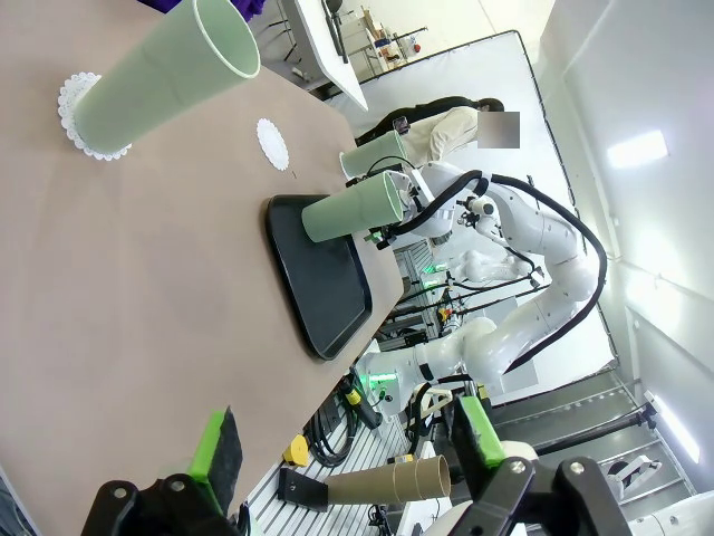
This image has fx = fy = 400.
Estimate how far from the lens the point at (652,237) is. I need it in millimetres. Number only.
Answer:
3210
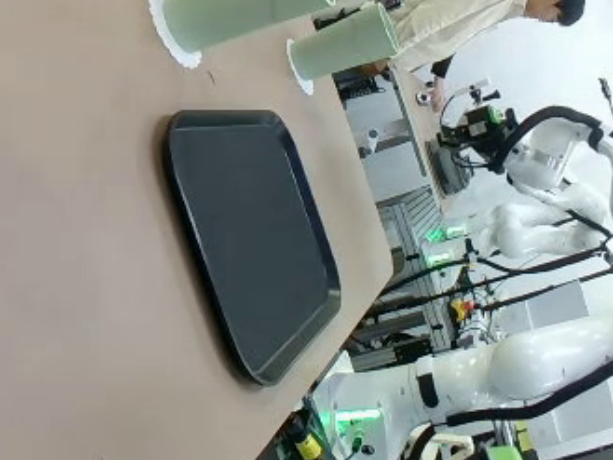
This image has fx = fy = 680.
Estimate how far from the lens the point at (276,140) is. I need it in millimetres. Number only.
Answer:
901
